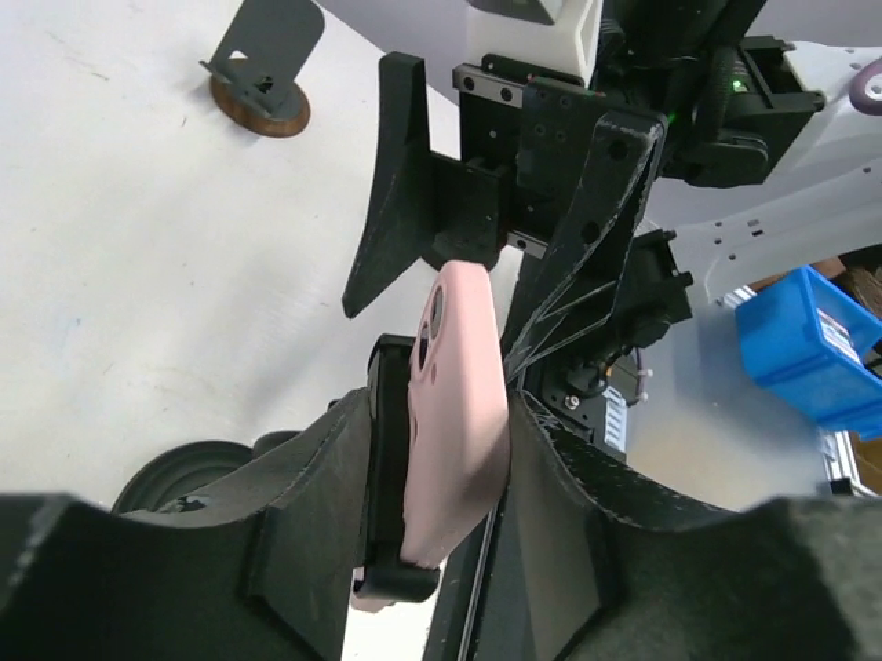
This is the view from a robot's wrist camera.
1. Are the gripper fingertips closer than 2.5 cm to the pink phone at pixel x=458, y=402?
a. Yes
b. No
a
